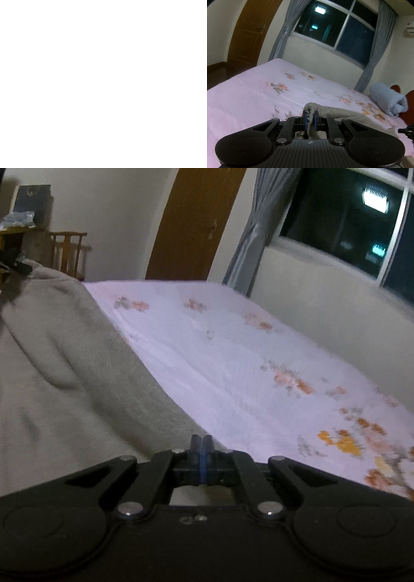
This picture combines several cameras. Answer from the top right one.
Farther one, the wooden door located at x=247, y=33 or the rolled light-blue blanket located at x=388, y=99? The wooden door.
Using depth, how far is the wooden door located at x=247, y=33 from the rolled light-blue blanket located at x=388, y=99 in meters? 2.44 meters.
Less than 0.7 meters from the camera: is that where pixel x=386, y=81 is? Nope.
For the log: distance between pixel x=320, y=67 and pixel x=283, y=74 in meters? 1.03 meters.
